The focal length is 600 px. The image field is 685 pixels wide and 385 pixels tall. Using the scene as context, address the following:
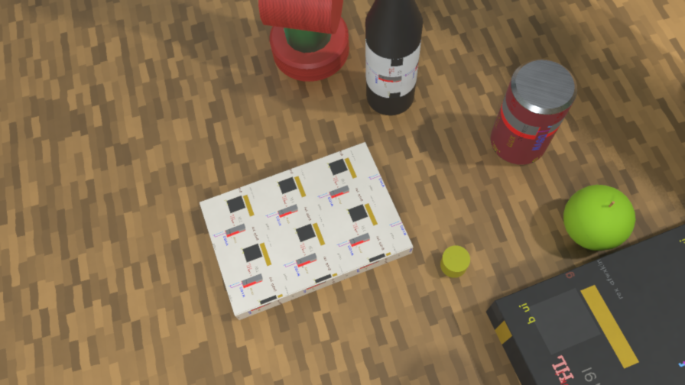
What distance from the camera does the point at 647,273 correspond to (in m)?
0.59

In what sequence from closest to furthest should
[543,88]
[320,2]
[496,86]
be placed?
1. [543,88]
2. [320,2]
3. [496,86]

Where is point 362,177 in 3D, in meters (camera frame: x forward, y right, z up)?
(0.678, 0.023, 0.017)

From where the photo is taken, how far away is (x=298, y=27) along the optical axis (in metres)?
0.68

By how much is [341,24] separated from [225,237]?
0.31 m

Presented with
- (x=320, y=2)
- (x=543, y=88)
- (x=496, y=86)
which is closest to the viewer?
(x=543, y=88)

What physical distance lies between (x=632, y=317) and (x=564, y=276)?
0.234 ft

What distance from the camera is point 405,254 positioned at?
65.9 cm

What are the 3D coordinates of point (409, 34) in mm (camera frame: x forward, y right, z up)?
(603, 68, 160)

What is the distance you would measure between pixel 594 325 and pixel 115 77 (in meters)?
0.64

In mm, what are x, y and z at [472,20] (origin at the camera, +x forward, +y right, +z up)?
(787, 171, 227)

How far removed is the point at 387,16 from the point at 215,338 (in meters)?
0.38

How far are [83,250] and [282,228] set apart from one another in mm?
232

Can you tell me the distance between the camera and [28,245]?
688 mm

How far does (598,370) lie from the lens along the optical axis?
1.825 feet

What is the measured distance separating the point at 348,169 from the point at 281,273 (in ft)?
0.47

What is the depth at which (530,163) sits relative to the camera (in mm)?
695

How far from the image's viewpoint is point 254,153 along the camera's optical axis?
72.2 centimetres

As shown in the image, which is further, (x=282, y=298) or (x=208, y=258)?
(x=208, y=258)

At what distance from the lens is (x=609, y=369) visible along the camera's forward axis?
0.56 metres

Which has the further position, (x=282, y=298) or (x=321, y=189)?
(x=321, y=189)

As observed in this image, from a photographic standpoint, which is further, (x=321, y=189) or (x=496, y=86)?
(x=496, y=86)

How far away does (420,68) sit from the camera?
0.76m
